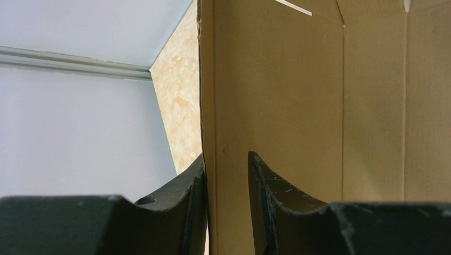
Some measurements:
The off-center distance of the cardboard at pixel column 326, row 83 from the gripper centerline is 10 cm right.
The fingertips would draw even with the cardboard at pixel column 326, row 83 after a forward move of 11 cm.
